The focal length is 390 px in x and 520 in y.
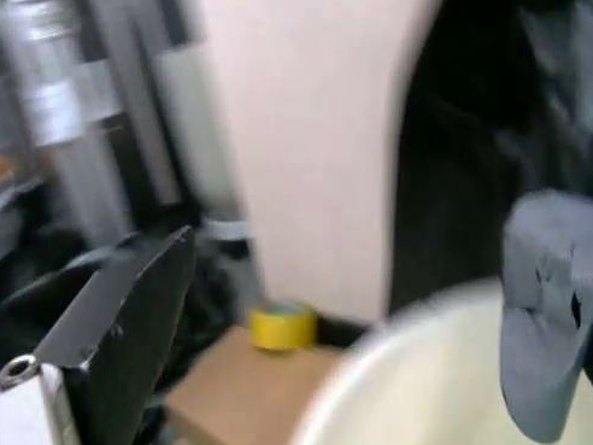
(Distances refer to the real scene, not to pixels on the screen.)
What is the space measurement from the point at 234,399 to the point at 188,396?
10.0 centimetres

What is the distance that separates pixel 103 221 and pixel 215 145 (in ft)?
1.130

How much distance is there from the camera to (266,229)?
2.620 ft

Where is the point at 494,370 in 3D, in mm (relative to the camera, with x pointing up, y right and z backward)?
(-83, 148, -282)

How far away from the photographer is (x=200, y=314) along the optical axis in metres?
0.961

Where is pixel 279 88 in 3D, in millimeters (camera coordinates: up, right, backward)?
(167, -29, -664)

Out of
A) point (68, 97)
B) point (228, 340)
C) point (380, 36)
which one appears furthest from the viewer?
point (68, 97)

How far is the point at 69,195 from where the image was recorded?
1082 millimetres

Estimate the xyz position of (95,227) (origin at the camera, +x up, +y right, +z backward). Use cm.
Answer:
(-1.0, -54.9, -110.5)

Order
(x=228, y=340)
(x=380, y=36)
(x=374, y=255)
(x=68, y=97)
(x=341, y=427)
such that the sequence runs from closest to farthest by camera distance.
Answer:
(x=341, y=427), (x=380, y=36), (x=374, y=255), (x=228, y=340), (x=68, y=97)

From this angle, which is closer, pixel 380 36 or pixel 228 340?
pixel 380 36

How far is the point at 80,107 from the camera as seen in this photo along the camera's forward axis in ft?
3.515

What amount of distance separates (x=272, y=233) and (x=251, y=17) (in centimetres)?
30.2

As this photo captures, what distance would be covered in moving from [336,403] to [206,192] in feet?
3.333

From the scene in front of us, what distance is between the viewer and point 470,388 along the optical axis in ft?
0.952

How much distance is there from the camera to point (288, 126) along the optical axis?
67.4 cm

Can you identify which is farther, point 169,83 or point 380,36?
point 169,83

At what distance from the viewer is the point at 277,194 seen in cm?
74.4

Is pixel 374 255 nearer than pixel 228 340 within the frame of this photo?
Yes

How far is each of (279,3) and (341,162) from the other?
0.678 feet

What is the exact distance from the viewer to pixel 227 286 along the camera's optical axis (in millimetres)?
1082

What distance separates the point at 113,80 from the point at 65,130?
16.6cm

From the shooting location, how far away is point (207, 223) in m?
1.274
